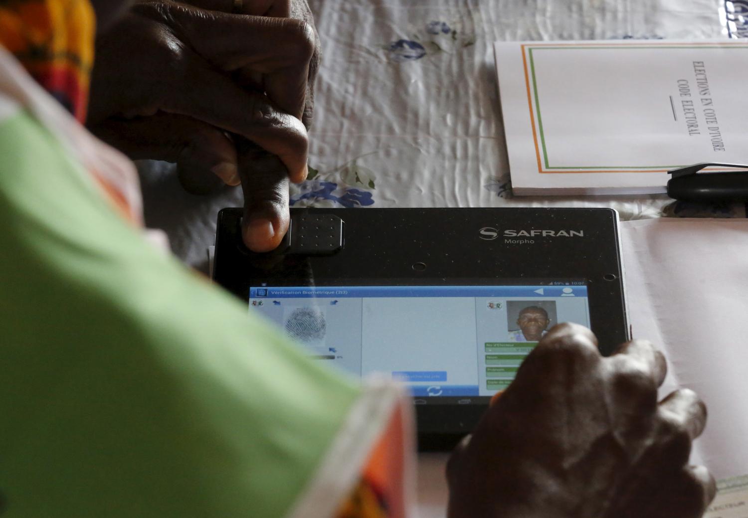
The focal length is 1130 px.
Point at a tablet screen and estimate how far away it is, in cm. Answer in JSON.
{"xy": [423, 328], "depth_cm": 51.0}
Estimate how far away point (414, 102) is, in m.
0.655
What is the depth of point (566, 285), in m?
0.520
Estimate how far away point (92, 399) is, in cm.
28.3
